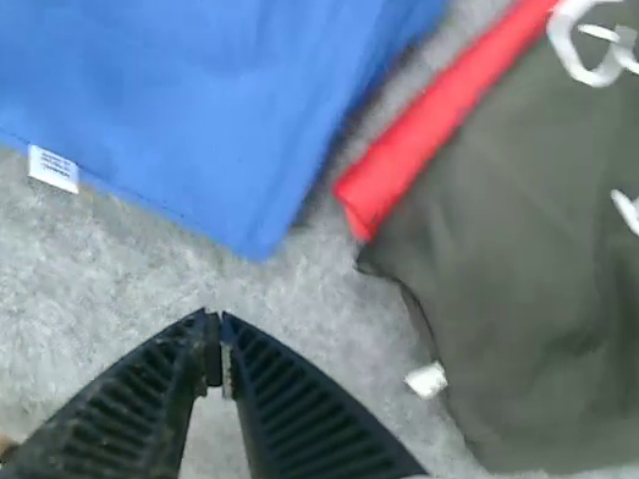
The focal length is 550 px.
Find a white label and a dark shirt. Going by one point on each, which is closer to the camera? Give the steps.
White label: at (54, 166), depth ≈ 20.2 cm
Dark shirt: at (529, 275), depth ≈ 17.8 cm
Depths: 17.8 < 20.2
Answer: dark shirt
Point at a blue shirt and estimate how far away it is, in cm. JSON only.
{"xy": [175, 78], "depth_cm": 19.4}
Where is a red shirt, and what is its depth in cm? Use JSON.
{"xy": [444, 116], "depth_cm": 19.1}
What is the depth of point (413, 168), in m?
0.193
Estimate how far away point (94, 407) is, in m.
0.100
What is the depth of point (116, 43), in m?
0.189
